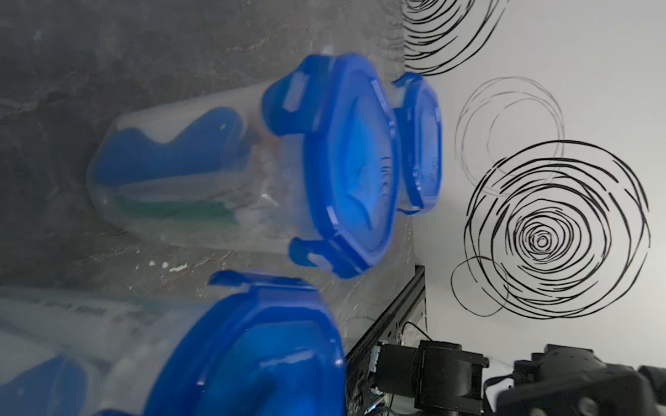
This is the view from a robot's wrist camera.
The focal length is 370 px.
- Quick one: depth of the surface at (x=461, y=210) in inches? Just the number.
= 28.5
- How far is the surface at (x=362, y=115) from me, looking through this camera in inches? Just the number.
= 6.2
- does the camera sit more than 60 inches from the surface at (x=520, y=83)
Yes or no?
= no
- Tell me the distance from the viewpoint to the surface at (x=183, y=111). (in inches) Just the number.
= 7.3
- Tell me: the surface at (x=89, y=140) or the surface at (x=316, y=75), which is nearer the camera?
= surface at (x=316, y=75)
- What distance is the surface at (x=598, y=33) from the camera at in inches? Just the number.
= 23.1
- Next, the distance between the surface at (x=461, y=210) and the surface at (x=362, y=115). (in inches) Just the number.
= 24.4
